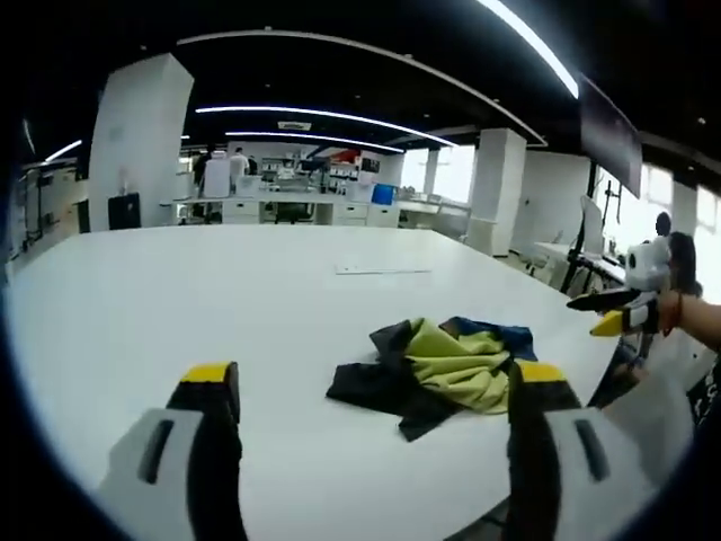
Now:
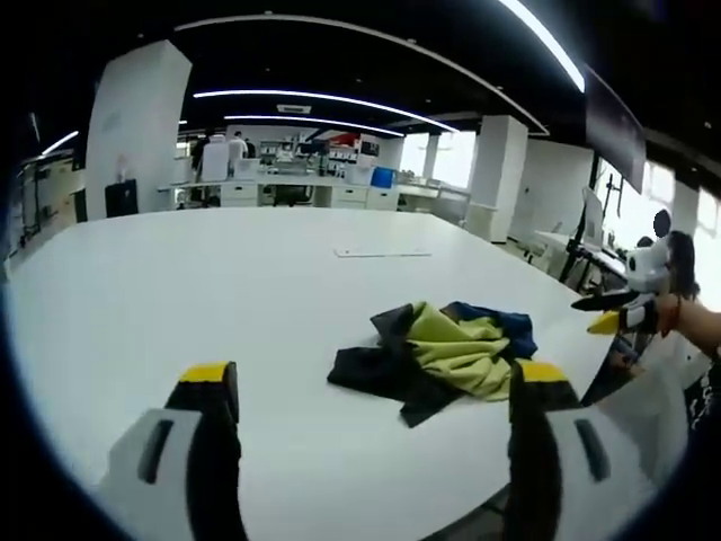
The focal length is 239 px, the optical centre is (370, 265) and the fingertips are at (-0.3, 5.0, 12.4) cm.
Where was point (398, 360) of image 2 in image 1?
[396, 376]
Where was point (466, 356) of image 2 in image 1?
[465, 371]
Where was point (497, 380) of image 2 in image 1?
[497, 393]
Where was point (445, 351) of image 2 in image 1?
[443, 366]
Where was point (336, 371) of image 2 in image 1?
[335, 386]
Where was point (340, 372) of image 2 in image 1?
[339, 387]
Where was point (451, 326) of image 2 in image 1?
[449, 341]
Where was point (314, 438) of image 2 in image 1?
[313, 451]
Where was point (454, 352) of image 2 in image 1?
[452, 367]
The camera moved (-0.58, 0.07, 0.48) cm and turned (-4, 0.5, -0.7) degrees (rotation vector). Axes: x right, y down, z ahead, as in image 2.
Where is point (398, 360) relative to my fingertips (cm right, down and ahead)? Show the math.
In image 1: (396, 376)
Lens distortion: small
Corrected for the turn = (396, 376) rotated by (4, -0.5, 0.7) degrees = (392, 357)
Shift in x = 392 − 398 = -6 px, too small to triangulate
Estimated depth ≈ 25.2 cm
Right of the camera ≈ 3.1 cm
Down from the camera ≈ 10.7 cm
From the fingertips = (right, down, depth) − fingertips = (3.1, 10.7, 25.2) − (-0.3, 5.0, 12.4) = (3.4, 5.7, 12.8) cm
Between the fingers? no
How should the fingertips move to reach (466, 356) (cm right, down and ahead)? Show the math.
In image 1: (465, 371)
Lens distortion: too large to triangulate
Estimated depth ≈ 27.4 cm
Right of the camera ≈ 12.4 cm
Down from the camera ≈ 11.8 cm
From the fingertips = (right, down, depth) − fingertips = (12.4, 11.8, 27.4) − (-0.3, 5.0, 12.4) = (12.7, 6.8, 15.0) cm
Between the fingers? no
